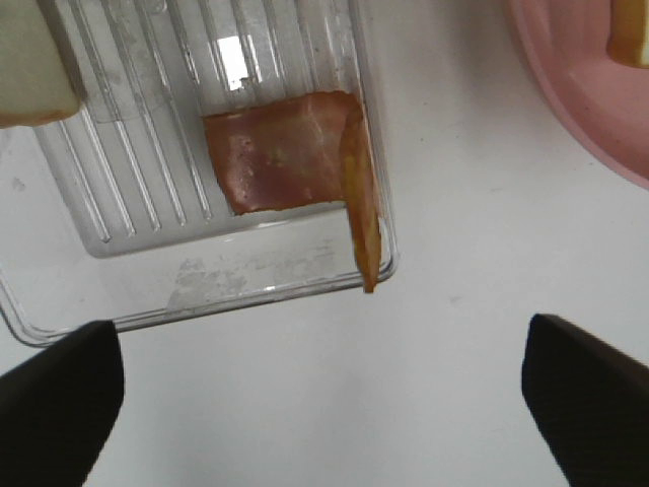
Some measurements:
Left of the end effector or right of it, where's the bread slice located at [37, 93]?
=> left
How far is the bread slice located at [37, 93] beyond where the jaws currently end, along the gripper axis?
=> 6.7 centimeters
